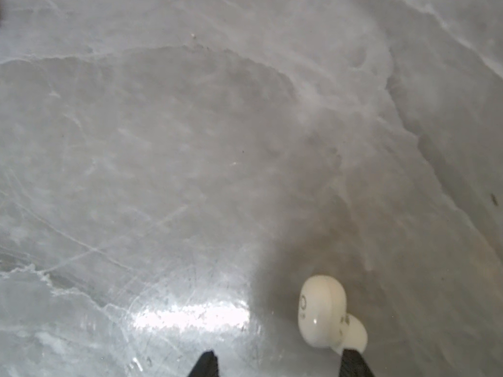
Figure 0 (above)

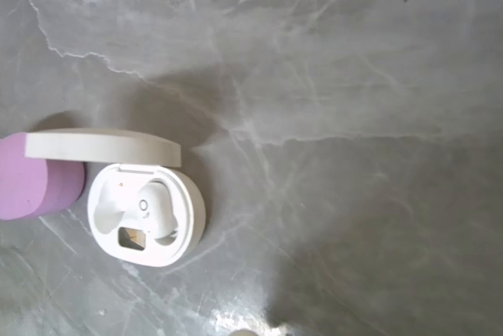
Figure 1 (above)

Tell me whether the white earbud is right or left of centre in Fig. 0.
Right.
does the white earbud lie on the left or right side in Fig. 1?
Left.
